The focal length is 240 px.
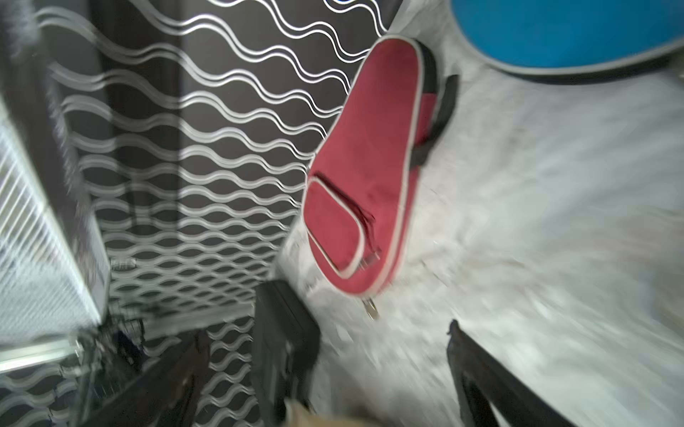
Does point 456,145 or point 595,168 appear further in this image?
point 456,145

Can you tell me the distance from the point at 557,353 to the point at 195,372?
214mm

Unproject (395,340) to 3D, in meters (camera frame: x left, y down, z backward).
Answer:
(-0.072, 0.140, -0.276)

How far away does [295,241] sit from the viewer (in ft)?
1.699

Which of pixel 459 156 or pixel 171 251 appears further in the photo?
pixel 171 251

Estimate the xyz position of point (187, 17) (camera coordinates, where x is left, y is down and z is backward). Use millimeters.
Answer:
(156, -192, -256)

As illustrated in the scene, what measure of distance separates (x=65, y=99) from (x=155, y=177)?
5.19 inches

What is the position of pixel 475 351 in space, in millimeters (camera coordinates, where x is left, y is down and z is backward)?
(-48, 45, -81)

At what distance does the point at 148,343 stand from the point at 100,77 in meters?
0.668

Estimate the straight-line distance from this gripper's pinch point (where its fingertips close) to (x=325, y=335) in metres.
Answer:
0.344

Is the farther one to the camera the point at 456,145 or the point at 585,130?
the point at 456,145

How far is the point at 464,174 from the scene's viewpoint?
214 mm

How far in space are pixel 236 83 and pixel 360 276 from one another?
0.930ft

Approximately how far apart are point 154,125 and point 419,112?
341 mm

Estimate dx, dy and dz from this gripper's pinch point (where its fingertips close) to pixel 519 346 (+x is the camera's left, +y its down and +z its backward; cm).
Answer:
(-13.7, 4.3, -8.1)

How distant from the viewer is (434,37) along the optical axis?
24.6cm

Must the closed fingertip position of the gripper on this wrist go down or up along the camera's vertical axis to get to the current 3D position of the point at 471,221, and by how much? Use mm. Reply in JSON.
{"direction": "up", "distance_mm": 42}

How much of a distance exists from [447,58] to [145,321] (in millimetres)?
887

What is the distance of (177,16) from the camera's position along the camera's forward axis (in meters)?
0.252

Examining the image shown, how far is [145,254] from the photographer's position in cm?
50.2

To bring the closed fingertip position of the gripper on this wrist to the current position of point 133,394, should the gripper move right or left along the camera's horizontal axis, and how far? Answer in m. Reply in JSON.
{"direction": "left", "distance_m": 0.048}

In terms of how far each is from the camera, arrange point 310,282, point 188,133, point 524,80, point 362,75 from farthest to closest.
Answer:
point 310,282, point 188,133, point 362,75, point 524,80

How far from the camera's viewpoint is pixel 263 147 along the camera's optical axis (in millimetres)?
404

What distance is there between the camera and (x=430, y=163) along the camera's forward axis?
244mm

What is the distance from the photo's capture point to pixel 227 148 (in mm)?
385

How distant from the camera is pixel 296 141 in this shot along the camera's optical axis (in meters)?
0.414

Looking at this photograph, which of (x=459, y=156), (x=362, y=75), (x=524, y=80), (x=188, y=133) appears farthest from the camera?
(x=188, y=133)
